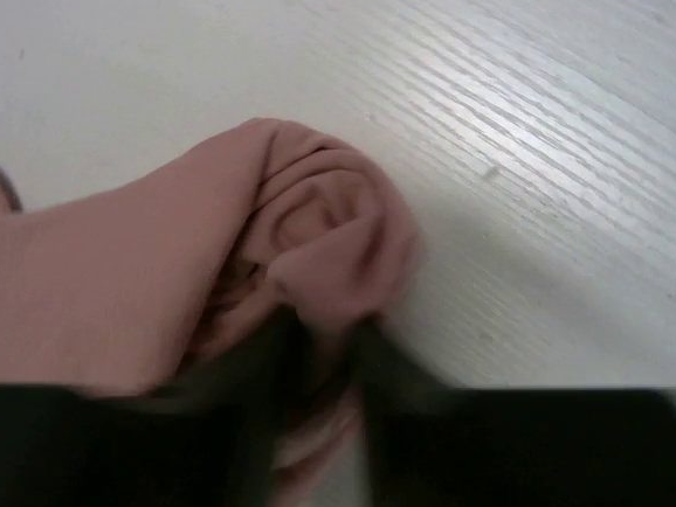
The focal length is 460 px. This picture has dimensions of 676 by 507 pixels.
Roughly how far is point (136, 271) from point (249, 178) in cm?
5.4

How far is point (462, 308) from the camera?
0.15 metres

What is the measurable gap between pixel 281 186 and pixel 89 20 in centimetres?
10.4

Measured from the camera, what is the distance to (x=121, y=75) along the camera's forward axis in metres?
0.17

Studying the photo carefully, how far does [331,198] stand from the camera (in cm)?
14.8

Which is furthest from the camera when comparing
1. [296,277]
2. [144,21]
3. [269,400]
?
[144,21]

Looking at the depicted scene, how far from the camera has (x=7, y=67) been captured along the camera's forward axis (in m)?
0.19

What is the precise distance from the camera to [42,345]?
0.18 meters

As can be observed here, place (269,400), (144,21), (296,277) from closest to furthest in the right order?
(269,400)
(296,277)
(144,21)

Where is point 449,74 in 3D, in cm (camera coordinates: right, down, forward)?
(3.5, -5.6, 14.4)

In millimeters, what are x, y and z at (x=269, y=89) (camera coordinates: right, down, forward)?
(-24, -57, 160)

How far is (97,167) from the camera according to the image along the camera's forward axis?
0.18m

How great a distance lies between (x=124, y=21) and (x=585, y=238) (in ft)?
0.59

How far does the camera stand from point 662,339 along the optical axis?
137 mm

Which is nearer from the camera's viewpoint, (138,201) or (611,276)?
(611,276)

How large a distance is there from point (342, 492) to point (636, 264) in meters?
0.13

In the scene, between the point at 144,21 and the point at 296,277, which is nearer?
the point at 296,277

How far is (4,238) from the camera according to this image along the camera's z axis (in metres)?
0.19

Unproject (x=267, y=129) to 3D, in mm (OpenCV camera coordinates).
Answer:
(-24, -42, 156)

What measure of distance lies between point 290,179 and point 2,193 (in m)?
0.13

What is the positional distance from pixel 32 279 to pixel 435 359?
0.535 ft

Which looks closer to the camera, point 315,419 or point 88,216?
point 315,419

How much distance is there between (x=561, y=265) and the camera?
142mm
